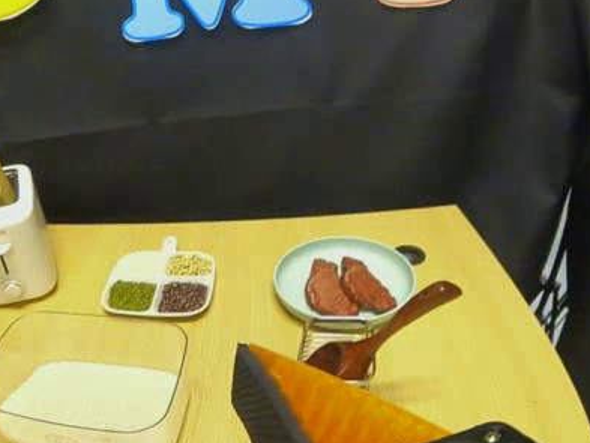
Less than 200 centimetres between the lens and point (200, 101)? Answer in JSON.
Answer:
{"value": true}
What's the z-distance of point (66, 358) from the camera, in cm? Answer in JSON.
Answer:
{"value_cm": 51.6}
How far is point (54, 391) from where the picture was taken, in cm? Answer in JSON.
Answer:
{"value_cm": 47.0}
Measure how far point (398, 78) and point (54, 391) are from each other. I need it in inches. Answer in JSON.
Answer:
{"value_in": 31.9}
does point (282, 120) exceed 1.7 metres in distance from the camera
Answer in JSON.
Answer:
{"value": false}
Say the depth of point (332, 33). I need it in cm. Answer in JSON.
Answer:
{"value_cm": 81.6}
